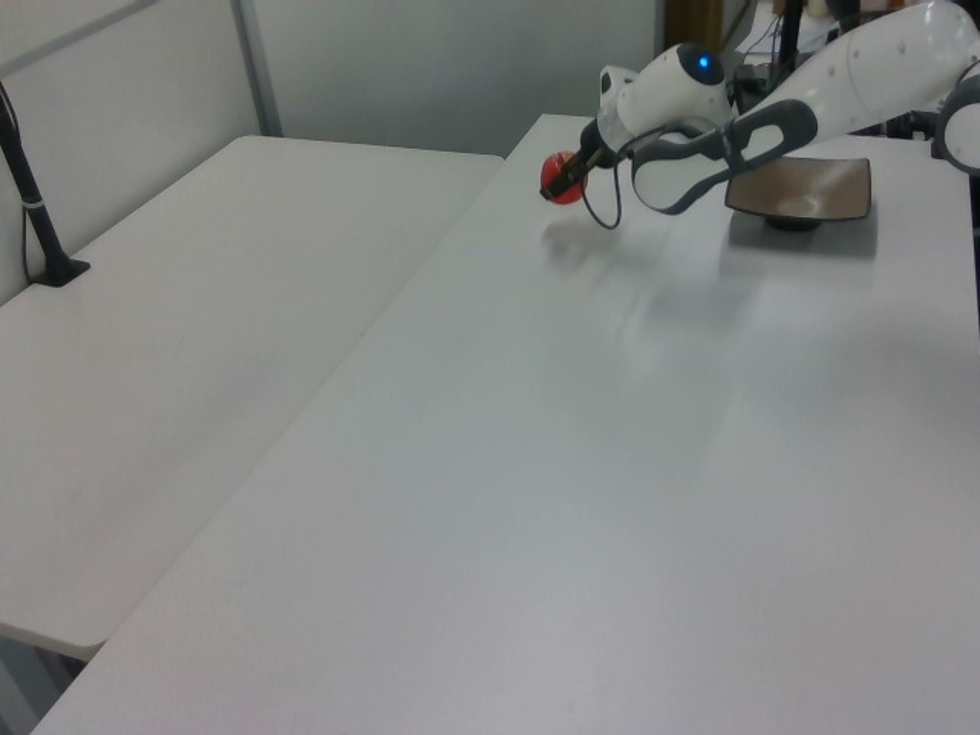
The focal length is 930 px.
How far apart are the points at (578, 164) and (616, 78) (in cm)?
13.4
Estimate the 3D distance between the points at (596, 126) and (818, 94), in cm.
36.4
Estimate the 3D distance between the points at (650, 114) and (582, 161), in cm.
16.1
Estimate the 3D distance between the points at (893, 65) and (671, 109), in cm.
30.2
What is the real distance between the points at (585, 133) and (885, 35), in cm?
46.3
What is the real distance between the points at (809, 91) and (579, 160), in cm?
39.9
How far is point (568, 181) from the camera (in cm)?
138.8
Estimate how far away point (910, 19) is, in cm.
99.0
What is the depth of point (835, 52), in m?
1.049
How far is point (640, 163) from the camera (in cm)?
121.2
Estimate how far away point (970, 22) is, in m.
0.980
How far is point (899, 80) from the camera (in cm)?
100.2
